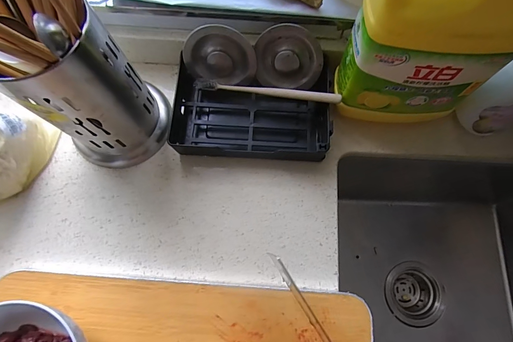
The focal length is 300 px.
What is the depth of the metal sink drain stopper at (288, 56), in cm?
36.1
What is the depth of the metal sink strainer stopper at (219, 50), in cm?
35.6
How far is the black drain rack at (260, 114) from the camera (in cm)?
37.0
